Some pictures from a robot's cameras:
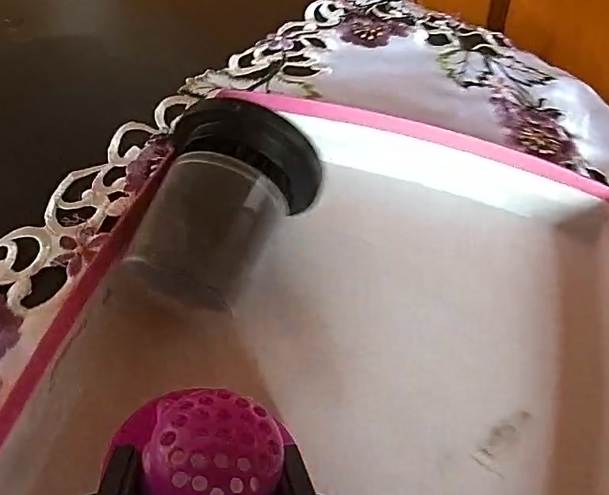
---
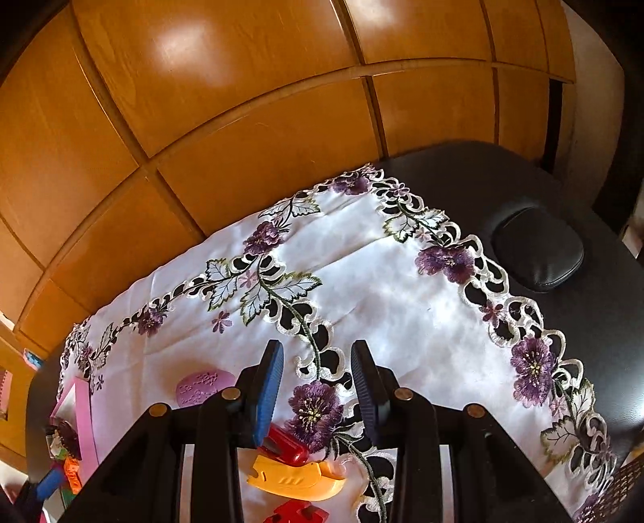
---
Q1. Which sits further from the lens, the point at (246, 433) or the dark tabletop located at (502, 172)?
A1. The dark tabletop located at (502, 172)

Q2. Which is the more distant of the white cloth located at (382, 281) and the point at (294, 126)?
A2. The point at (294, 126)

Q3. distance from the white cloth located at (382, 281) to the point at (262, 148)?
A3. Around 292 mm

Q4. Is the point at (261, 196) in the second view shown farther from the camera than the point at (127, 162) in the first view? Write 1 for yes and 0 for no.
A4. 1

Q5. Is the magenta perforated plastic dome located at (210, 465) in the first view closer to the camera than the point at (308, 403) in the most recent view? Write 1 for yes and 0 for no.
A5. 1

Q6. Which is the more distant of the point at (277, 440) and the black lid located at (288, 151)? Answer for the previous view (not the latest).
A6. The black lid located at (288, 151)

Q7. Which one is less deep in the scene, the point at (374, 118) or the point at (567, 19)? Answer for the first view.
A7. The point at (374, 118)

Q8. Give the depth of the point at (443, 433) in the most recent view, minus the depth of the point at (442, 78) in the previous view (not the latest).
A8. -223 mm

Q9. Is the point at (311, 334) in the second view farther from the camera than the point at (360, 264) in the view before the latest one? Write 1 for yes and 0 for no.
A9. 1

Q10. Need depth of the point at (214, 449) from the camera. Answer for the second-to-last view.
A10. Around 93 mm

